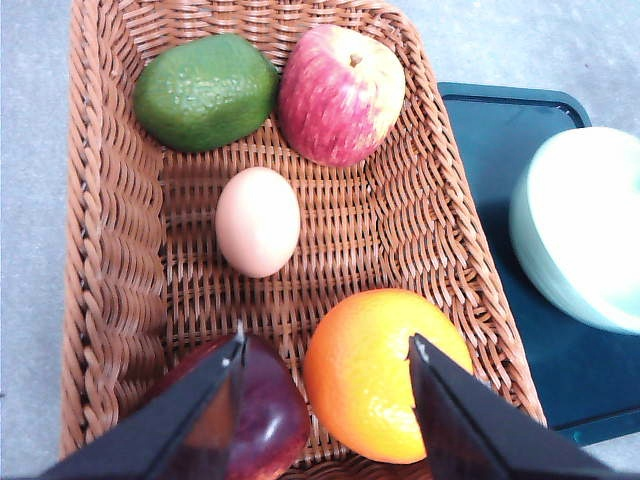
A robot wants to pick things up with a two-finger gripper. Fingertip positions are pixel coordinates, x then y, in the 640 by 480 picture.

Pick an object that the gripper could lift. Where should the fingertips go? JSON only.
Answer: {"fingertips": [[193, 225], [310, 240]]}

